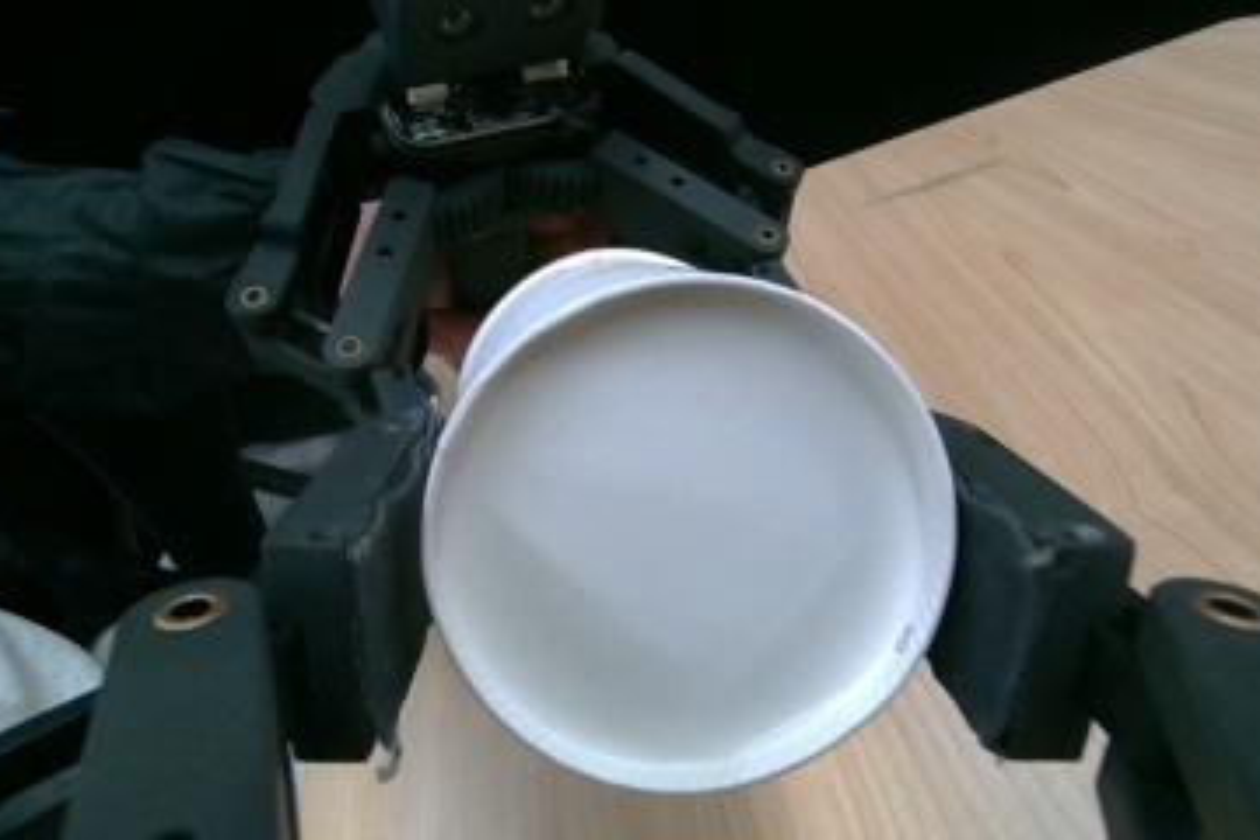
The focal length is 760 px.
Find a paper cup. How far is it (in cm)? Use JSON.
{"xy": [687, 505], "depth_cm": 8.1}
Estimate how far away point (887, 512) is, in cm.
8.1
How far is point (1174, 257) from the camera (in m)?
0.335
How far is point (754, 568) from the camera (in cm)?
8.1
